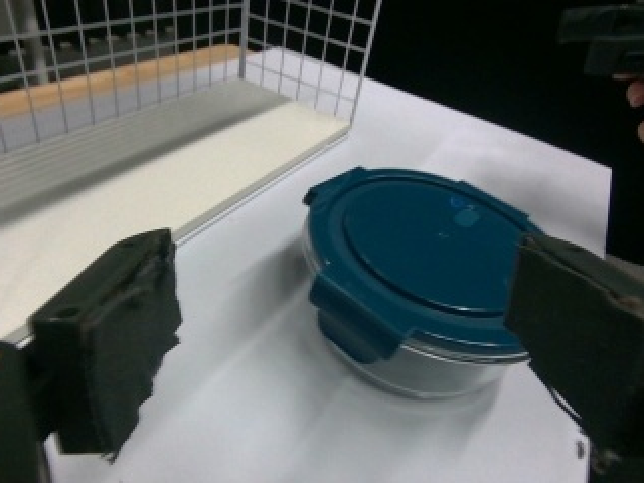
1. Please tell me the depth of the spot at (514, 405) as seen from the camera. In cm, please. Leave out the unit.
24.9
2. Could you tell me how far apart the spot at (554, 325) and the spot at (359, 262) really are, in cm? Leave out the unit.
13.4
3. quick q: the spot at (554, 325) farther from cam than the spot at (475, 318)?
No.
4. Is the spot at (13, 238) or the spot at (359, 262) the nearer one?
spot at (359, 262)
